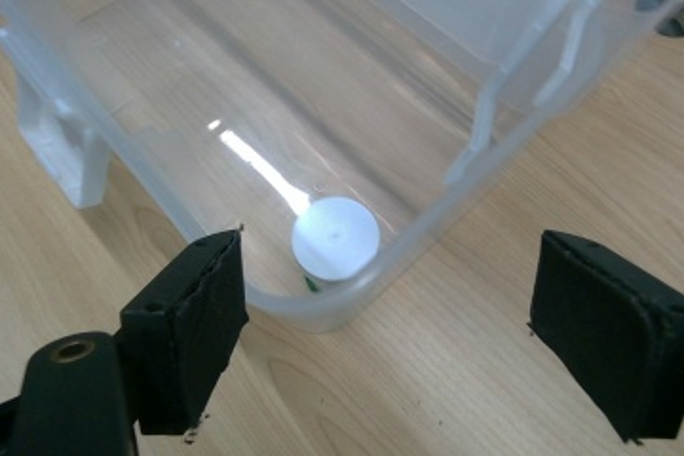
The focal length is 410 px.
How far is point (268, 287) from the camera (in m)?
0.23
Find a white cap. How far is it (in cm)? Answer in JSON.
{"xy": [335, 236], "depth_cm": 18.8}
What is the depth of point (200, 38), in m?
0.30
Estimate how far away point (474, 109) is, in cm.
27.8
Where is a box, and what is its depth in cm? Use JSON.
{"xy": [443, 162], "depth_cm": 26.3}
